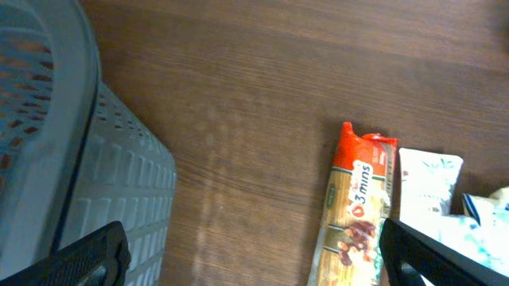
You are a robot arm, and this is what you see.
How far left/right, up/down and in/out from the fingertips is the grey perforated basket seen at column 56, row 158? 2.7 inches left / 1.1 inches up / 0.2 inches forward
